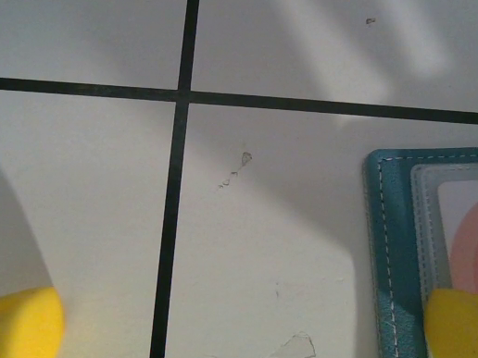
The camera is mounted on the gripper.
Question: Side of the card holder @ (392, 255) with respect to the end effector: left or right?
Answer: right

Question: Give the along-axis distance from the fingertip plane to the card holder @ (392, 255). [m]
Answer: 0.011

